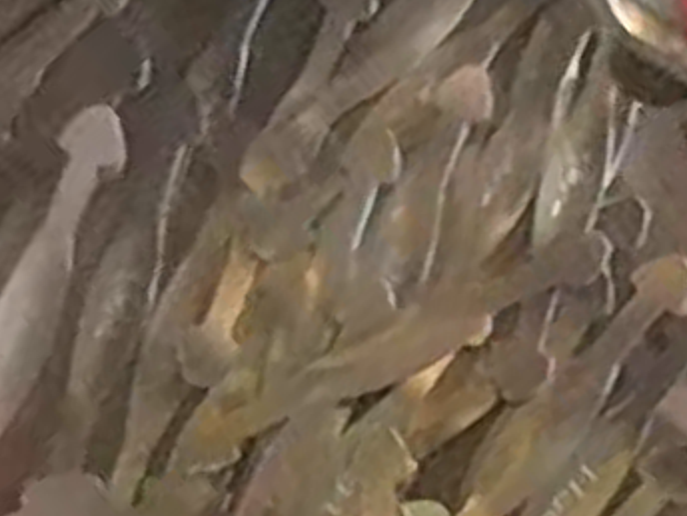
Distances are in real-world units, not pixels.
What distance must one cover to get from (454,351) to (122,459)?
0.355 feet

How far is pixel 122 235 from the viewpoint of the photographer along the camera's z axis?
444mm

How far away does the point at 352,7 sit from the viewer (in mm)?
465

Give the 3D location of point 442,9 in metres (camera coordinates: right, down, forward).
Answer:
(0.033, -0.082, 0.467)

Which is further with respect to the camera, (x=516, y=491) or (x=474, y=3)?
(x=474, y=3)

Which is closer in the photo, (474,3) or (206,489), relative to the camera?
(206,489)

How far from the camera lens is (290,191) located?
0.448 m

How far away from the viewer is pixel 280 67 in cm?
45.8

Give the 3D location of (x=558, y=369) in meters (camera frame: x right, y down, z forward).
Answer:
(0.067, 0.035, 0.434)

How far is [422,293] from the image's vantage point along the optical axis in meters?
0.439

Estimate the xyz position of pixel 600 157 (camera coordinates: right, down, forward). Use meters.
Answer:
(0.083, -0.033, 0.454)

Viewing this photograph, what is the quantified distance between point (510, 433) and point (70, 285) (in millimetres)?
146

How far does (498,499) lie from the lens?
422mm

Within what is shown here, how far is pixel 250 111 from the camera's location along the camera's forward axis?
0.454 metres

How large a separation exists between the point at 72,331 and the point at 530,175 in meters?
0.155

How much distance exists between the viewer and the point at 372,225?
445 mm

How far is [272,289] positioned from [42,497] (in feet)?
0.315

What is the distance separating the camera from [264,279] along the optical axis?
44.1cm

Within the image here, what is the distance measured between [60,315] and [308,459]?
9.0cm

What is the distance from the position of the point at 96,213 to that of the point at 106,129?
0.027m
